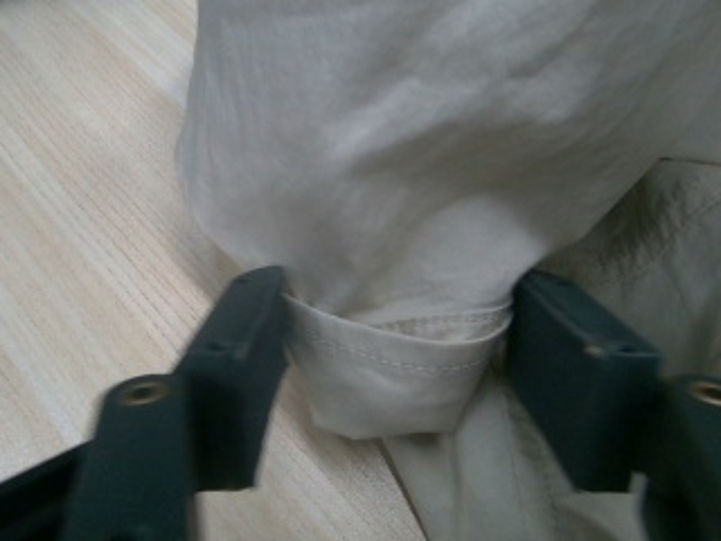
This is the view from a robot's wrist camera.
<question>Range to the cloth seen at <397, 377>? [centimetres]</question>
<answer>8.0 cm</answer>
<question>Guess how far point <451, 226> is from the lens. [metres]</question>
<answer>0.078 m</answer>
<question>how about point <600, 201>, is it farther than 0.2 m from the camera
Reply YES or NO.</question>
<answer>NO</answer>
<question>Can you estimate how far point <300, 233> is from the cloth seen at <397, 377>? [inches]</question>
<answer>1.1 in</answer>
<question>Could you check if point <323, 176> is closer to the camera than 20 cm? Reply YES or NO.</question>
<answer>YES</answer>
